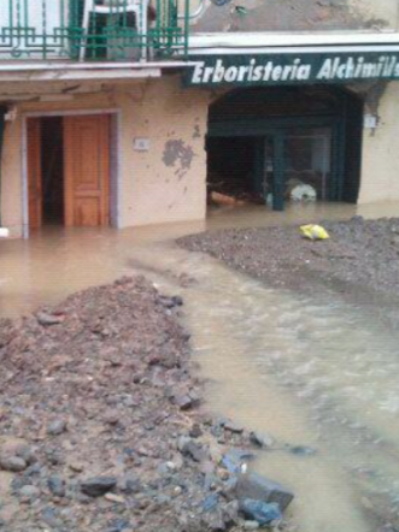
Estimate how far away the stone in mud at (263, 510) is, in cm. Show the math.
Opposite edges: (238, 507), (281, 515)
True span ≈ 24.9 cm
Apparent span = √((281 - 238)² + (515 - 507)²) = 44 px
Focal length ≈ 940 px
Distance = focal length × true span / apparent span = 940 × 24.9 / 44 = 532.0 cm
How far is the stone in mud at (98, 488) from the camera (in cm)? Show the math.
Opposite edges: (80, 489), (116, 483)
True span ≈ 21.4 cm
Apparent span = √((116 - 80)² + (489 - 483)²) = 36 px
Distance = focal length × true span / apparent span = 940 × 21.4 / 36 = 558.8 cm
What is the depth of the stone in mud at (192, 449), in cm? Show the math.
Opposite edges: (179, 441), (210, 459)
True span ≈ 22.4 cm
Apparent span = √((210 - 179)² + (459 - 441)²) = 36 px
Distance = focal length × true span / apparent span = 940 × 22.4 / 36 = 584.9 cm
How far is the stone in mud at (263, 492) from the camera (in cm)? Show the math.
Opposite edges: (234, 484), (292, 498)
True span ≈ 35.0 cm
Apparent span = √((292 - 234)² + (498 - 484)²) = 60 px
Distance = focal length × true span / apparent span = 940 × 35.0 / 60 = 548.3 cm
